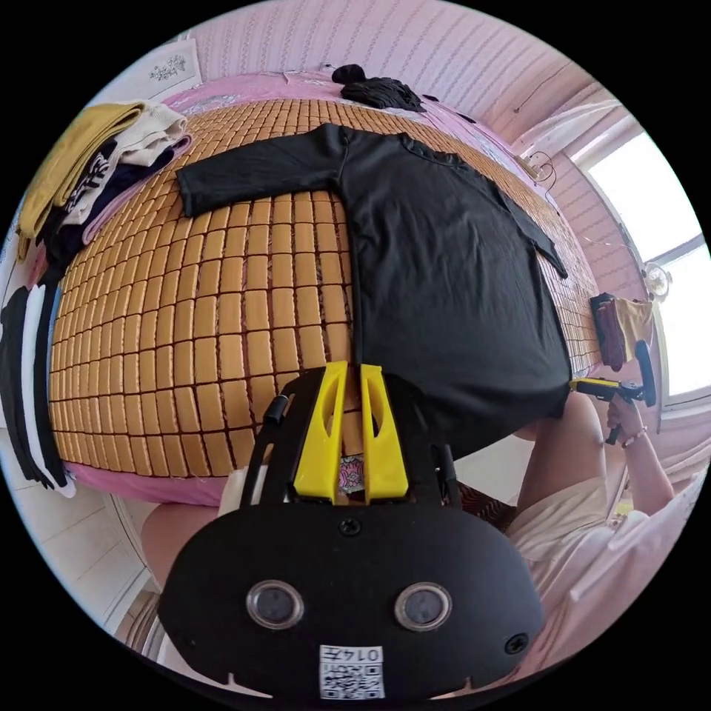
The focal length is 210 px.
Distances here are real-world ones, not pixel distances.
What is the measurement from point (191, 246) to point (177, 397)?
162 millimetres

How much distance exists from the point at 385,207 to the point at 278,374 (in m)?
0.252

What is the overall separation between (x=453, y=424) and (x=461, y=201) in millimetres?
409

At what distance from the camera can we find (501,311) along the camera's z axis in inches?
10.51

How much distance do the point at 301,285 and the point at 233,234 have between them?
4.08 inches

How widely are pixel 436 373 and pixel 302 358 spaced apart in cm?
14.1

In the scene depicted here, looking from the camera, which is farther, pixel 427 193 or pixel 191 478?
pixel 427 193

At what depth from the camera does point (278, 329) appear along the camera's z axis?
0.594ft

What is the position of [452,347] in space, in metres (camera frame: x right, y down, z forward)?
(0.111, -0.018, 0.229)

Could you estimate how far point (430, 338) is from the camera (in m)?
0.221

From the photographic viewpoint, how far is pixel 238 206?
184 millimetres

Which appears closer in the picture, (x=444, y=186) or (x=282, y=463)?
(x=282, y=463)

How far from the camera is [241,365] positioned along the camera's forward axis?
0.165 metres

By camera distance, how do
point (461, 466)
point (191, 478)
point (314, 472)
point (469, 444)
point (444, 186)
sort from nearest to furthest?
1. point (314, 472)
2. point (191, 478)
3. point (469, 444)
4. point (444, 186)
5. point (461, 466)

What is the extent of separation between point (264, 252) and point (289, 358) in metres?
0.117

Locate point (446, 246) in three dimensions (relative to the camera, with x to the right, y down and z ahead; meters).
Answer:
(0.127, -0.168, 0.257)

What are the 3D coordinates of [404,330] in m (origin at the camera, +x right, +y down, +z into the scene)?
(0.048, -0.034, 0.213)

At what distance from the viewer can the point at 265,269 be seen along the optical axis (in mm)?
184

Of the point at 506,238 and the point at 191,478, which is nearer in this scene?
the point at 191,478

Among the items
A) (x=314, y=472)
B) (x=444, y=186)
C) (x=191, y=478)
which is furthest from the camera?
(x=444, y=186)

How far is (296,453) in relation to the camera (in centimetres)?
7.0

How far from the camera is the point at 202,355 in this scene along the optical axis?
156mm

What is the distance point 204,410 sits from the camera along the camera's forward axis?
5.86 inches
